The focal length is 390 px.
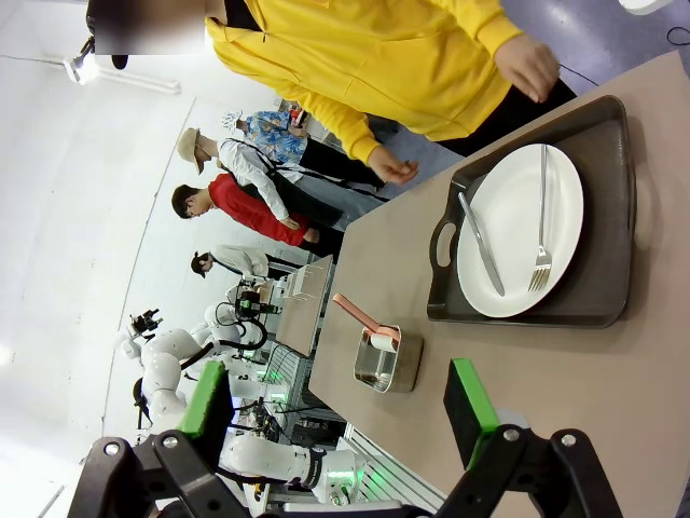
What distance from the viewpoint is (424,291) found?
765mm

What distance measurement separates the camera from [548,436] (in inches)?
15.33

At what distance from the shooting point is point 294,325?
2.513 meters

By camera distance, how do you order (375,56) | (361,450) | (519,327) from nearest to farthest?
(519,327), (375,56), (361,450)

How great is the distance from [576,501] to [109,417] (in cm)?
508.8

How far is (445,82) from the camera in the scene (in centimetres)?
68.3

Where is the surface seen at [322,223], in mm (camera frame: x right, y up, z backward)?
(-140, 238, -2234)

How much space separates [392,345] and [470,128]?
48.9 cm

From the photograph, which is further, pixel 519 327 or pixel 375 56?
pixel 375 56

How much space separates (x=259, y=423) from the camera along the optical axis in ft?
8.086

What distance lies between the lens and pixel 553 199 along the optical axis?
464mm

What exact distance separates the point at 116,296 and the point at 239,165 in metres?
3.028

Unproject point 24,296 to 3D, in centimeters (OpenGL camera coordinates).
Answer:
(-380.8, -36.1, -348.7)

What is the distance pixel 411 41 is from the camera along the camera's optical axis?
0.627 meters

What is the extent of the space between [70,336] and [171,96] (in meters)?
3.177

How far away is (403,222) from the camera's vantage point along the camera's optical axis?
94.3 centimetres

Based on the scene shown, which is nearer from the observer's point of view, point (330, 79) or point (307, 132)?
point (330, 79)

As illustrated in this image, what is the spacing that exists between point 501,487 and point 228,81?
4.854 m

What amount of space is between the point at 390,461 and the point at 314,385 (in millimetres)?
390

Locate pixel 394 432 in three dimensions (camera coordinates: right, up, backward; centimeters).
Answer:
(9.0, -32.0, -70.4)

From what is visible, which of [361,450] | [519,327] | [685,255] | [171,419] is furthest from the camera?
[361,450]

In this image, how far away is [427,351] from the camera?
688 mm
